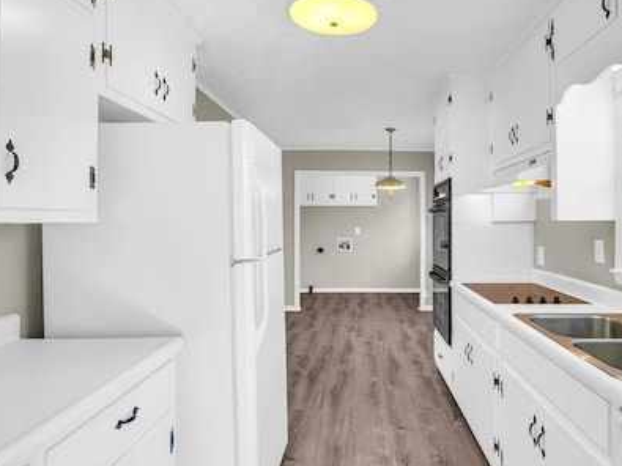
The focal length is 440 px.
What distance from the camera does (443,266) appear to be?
3.43m

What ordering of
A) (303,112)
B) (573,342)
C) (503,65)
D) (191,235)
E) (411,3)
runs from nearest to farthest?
(573,342) < (191,235) < (411,3) < (503,65) < (303,112)

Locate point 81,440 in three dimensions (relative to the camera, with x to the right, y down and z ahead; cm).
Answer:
(-55, 51, 120)

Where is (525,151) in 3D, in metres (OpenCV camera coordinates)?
(1.19, -0.45, 2.29)

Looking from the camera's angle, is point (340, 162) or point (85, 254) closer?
point (85, 254)

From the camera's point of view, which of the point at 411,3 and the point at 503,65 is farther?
the point at 503,65

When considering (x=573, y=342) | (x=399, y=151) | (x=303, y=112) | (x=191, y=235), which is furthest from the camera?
(x=399, y=151)

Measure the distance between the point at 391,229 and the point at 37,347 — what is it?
6.36m

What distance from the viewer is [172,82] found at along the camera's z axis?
2.42 m

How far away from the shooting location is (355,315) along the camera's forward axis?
20.1ft

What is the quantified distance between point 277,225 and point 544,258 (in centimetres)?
184

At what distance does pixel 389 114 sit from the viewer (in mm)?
4498

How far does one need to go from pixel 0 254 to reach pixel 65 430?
923 millimetres

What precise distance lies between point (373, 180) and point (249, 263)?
5810 mm

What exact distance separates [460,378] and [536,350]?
143cm

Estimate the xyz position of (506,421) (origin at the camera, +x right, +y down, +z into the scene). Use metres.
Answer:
(0.90, 0.86, 1.95)

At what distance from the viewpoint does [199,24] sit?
250cm

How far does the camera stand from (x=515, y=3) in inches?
80.6

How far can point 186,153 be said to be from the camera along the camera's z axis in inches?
69.8

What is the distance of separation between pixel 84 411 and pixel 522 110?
7.81ft

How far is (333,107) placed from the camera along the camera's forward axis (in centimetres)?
433

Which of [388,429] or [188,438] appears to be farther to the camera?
[388,429]

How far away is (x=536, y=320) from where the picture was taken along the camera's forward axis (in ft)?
6.14
